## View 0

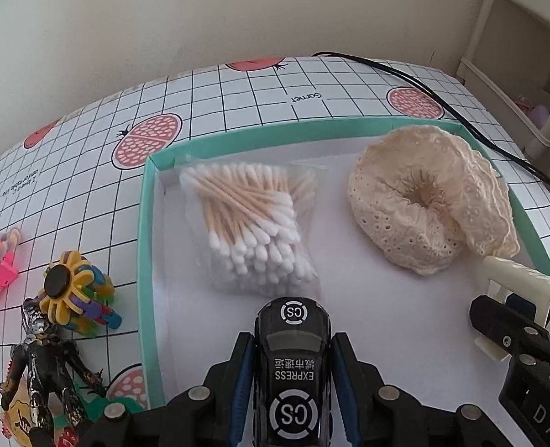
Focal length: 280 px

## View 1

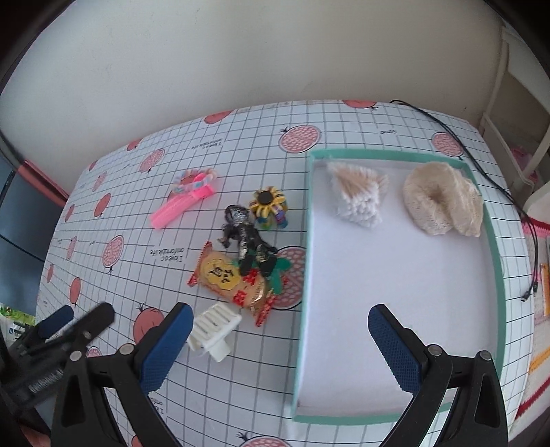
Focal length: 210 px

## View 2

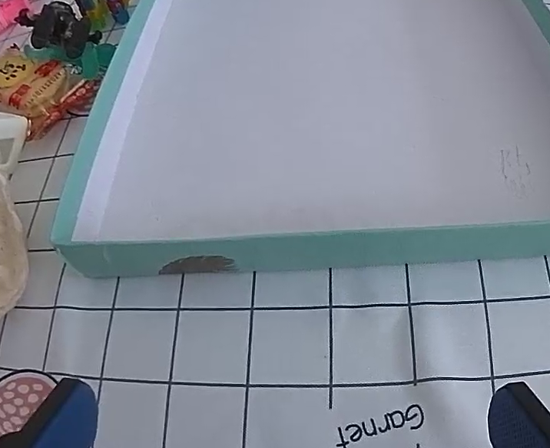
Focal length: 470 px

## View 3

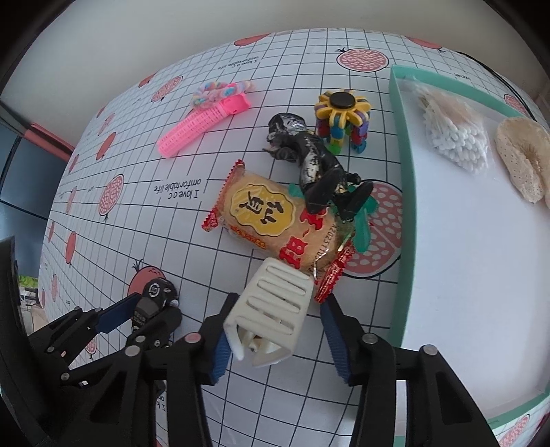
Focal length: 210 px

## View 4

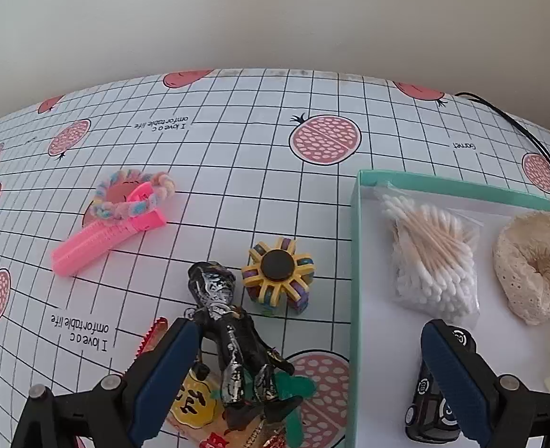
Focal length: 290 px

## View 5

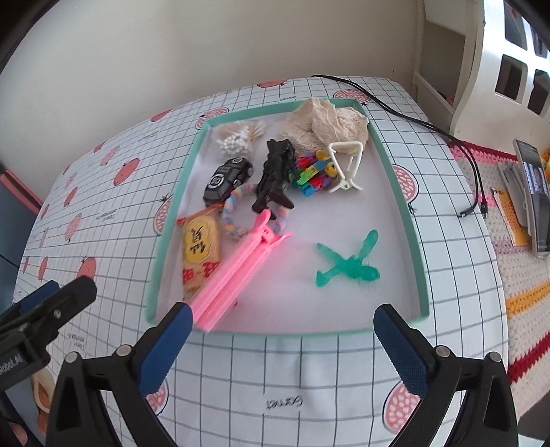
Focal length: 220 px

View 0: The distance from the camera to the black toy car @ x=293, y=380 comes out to 8.8 cm.
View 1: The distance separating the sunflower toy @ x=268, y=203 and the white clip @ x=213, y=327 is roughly 13.1 cm.
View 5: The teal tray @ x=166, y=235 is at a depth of 20.7 cm.
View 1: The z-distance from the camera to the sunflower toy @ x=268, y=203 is 20.7 cm.
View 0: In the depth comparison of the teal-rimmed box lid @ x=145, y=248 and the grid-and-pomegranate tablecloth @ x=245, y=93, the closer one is the teal-rimmed box lid.
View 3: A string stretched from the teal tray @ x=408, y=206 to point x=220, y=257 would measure 13.4 cm.
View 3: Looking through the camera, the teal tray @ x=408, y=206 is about 10.8 cm away.
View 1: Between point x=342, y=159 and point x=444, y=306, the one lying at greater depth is point x=342, y=159.
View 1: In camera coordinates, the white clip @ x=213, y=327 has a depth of 17.4 cm.
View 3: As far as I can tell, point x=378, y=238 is 12.1 cm from the camera.
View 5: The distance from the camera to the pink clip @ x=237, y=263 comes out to 15.4 cm.
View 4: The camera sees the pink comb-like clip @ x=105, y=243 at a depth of 18.2 cm.
